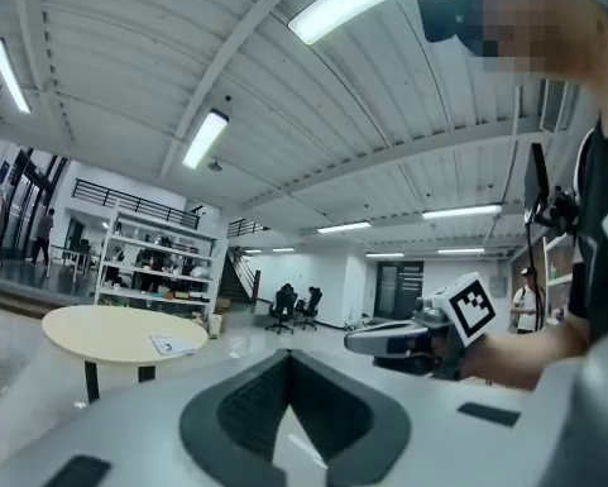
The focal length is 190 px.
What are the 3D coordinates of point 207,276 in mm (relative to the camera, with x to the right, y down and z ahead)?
(-1810, 610, 3309)

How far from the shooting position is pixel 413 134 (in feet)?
6.082

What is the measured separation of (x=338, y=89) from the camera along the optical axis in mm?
1501

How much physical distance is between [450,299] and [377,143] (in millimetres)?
2417

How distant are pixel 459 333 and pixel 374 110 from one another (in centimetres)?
215.5

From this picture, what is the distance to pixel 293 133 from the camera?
84.05 inches

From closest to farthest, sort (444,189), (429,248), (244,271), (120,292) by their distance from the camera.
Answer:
(120,292)
(444,189)
(429,248)
(244,271)

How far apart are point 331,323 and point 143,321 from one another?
5.252 metres

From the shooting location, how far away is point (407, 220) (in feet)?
12.411

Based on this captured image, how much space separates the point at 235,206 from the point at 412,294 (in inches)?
239.46

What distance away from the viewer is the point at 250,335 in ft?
11.657

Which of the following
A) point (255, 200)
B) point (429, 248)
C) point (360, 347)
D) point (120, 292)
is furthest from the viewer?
point (429, 248)

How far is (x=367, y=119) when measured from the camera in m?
1.798

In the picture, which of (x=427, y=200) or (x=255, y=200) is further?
(x=255, y=200)

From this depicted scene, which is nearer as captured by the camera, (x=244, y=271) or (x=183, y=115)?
(x=183, y=115)

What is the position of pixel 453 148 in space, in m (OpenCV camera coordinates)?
(1.581, -1.019, 1.652)

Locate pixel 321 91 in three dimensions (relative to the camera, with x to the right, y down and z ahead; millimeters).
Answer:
(182, -1430, 1551)

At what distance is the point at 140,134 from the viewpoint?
2037 mm

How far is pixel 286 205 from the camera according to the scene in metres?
4.205

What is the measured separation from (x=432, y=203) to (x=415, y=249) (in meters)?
2.363

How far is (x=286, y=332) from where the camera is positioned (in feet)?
14.310

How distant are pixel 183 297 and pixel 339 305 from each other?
4.158m

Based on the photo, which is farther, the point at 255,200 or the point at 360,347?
the point at 255,200
